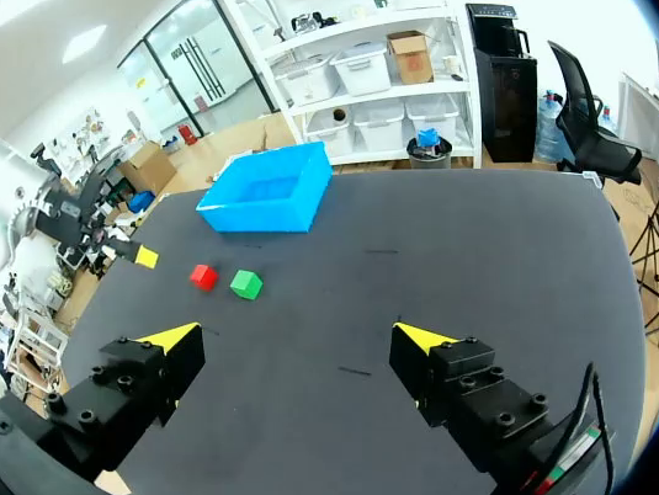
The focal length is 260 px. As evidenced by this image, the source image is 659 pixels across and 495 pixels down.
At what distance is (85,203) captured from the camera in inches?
8.96

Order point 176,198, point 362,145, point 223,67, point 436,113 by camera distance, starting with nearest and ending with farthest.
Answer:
point 176,198, point 436,113, point 362,145, point 223,67

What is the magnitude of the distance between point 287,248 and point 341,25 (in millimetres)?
1249

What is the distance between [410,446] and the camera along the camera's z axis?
0.18m

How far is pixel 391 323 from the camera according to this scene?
0.913ft

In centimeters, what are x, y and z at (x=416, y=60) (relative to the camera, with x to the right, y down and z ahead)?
(45.5, -90.9, 99.1)

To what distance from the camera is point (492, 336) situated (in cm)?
22.5

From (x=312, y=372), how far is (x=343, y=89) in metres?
1.47

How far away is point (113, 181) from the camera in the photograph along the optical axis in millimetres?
3018

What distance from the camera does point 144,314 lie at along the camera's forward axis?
41.1 cm

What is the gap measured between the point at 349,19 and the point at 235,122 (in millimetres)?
2928

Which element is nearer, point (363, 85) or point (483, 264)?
point (483, 264)

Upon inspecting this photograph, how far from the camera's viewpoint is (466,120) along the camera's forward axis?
1.33 m

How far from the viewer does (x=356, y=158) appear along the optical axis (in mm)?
1586

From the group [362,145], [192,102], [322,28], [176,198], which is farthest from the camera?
[192,102]

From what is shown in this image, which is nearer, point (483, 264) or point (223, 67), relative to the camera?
point (483, 264)

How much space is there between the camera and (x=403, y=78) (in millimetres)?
1095

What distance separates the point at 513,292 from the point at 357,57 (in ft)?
4.10

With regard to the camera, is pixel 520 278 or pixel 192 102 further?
pixel 192 102

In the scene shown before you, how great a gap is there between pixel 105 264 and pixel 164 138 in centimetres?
279.6

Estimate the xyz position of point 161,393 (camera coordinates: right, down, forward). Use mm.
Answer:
(-53, 49, 62)

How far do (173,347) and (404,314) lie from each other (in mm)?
250

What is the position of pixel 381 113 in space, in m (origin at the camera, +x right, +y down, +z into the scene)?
(0.324, -0.796, 1.400)
